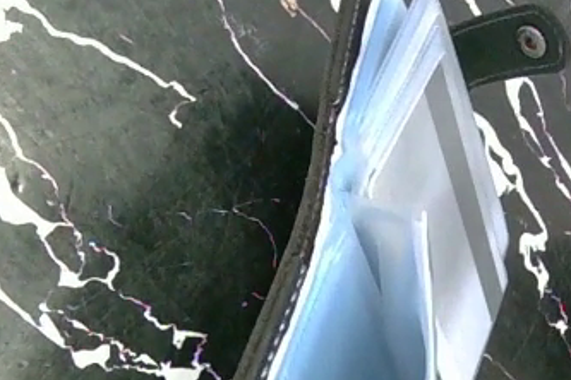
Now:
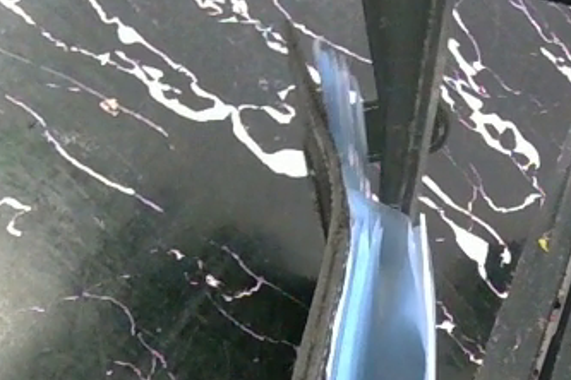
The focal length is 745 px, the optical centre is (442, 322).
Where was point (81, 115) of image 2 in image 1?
[260, 8]
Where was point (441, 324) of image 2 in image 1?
[555, 323]
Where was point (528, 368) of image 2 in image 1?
out of view
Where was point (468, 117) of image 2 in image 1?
out of view
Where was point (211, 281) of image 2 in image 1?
hidden
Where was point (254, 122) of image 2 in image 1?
hidden
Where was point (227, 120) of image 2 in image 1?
hidden
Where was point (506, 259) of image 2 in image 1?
out of view
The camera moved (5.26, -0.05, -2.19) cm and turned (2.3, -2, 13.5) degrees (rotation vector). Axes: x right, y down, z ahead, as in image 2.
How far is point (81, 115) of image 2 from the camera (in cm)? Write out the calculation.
Same point in image 1: (260, 8)
Lens distortion: small
Without the rotation = (260, 8) rotated by (-2.3, 2, -13.5) degrees = (227, 92)
Shift in x = 227 - 81 = 146 px
Pixels from centre = 227 - 442 = -215 px
Depth = (focal length * move right - pixels from centre * move ahead) / shift = (745 * 5.26 - (-215) * (-2.19)) / 146 = (3918.7 - 470.85) / 146 = 3447.85 / 146 = 23.6 cm
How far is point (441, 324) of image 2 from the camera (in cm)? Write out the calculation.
Same point in image 1: (555, 323)
Lens distortion: small
Without the rotation = (555, 323) rotated by (-2.3, 2, -13.5) degrees = (582, 323)
Shift in x = 582 - 441 = 141 px
Pixels from centre = 582 - 442 = 140 px
Depth = (focal length * move right - pixels from centre * move ahead) / shift = (745 * 5.26 - 140 * (-2.19)) / 141 = (3918.7 - (-306.6)) / 141 = 4225.3 / 141 = 30.0 cm
